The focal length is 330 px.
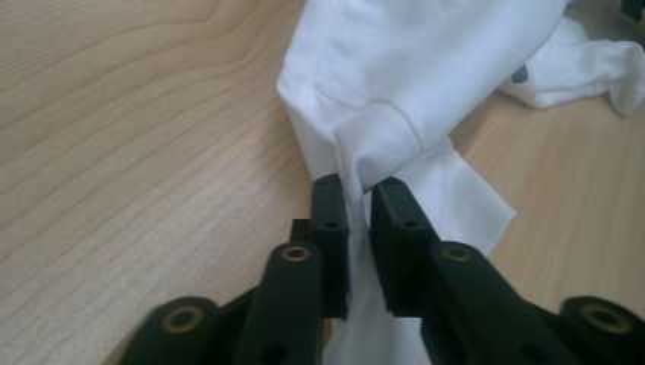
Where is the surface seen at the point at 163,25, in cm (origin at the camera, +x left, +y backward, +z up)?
(6.8, -14.0, 6.7)

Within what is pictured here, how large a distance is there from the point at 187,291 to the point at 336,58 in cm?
9.9

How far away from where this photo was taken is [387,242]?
0.082m

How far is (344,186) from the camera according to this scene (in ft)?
0.324

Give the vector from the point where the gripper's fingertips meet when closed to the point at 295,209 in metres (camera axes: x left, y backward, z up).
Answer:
(0.020, -0.011, -0.003)

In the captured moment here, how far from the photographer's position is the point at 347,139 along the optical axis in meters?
0.102

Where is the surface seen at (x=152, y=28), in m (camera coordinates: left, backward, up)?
(0.072, -0.138, 0.065)

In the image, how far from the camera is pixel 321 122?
0.381 ft

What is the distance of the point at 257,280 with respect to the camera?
111 millimetres

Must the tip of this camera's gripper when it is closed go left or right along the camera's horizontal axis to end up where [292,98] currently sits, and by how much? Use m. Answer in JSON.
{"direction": "left", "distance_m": 0.020}

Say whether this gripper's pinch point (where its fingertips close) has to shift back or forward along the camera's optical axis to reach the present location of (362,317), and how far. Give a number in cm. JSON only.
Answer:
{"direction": "back", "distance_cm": 2.0}

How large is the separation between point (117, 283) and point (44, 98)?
71 millimetres

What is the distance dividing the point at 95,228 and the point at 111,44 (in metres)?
0.075

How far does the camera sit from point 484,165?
0.538 feet

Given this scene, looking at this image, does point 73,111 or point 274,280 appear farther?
point 73,111

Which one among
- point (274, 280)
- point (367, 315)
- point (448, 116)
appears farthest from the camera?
point (448, 116)

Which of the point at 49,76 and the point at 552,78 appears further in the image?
the point at 552,78

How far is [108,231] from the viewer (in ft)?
0.337

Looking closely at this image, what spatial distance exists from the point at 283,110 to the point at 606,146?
200 mm

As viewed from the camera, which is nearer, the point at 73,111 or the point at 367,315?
the point at 367,315

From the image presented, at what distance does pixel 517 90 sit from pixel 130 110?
19.6 cm

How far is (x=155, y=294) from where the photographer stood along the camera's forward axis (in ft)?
0.328

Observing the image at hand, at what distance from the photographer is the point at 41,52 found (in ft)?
0.391

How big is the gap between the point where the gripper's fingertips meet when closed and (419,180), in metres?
0.041

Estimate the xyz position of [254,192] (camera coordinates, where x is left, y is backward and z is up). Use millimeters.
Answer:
(25, -122, -4)

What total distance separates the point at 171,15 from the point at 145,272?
0.110 metres

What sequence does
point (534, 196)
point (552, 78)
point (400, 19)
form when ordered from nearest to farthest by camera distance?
point (400, 19)
point (534, 196)
point (552, 78)
